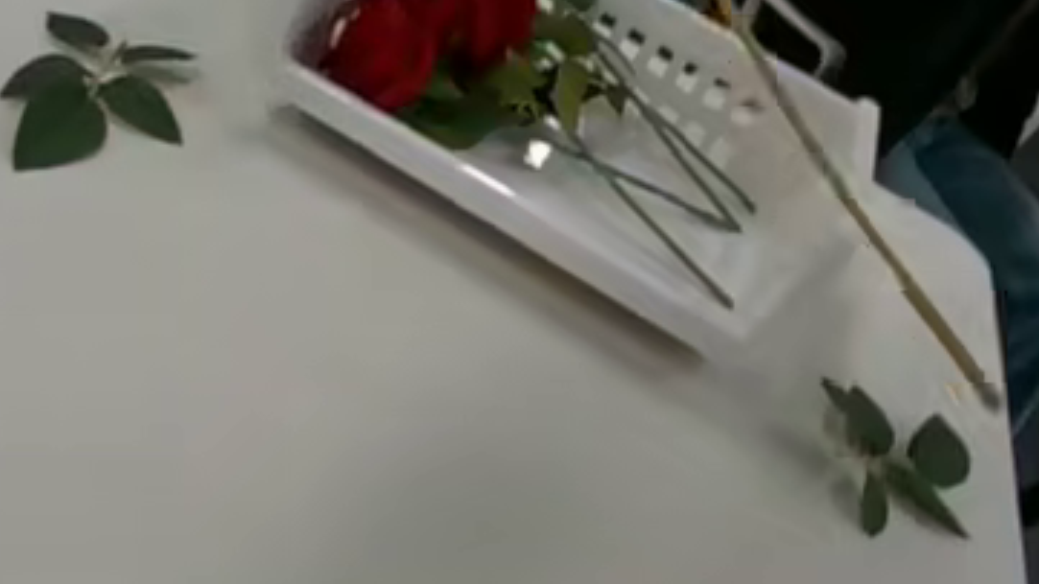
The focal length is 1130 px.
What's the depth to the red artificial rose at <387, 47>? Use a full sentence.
Measured from the camera, the red artificial rose at <387, 47> is 70.4 centimeters away.

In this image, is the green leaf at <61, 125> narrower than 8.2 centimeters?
Yes.

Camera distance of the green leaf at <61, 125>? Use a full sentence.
In camera coordinates, the green leaf at <61, 125> has a depth of 59.0 centimeters.

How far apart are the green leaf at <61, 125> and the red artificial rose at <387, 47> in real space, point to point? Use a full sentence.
The distance separating the green leaf at <61, 125> and the red artificial rose at <387, 47> is roughly 20.4 centimeters.

